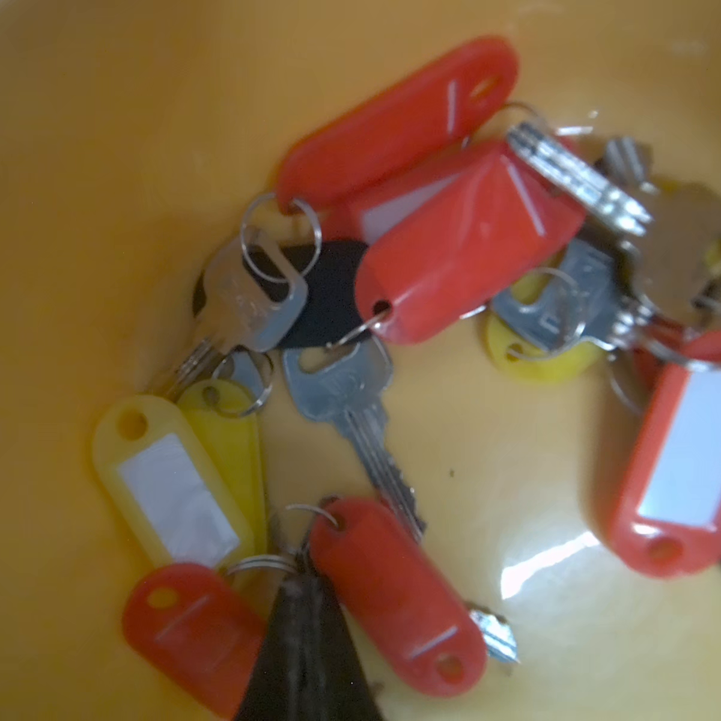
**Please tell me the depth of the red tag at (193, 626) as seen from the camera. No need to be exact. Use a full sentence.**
Along the camera's viewing axis, the red tag at (193, 626) is 8 cm out.

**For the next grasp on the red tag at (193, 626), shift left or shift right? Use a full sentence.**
To center on the red tag at (193, 626), the arm must translate left.

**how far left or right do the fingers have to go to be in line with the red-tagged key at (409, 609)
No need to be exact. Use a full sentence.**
Compared with the fingertips, the red-tagged key at (409, 609) sits off to the side by 2 cm right.

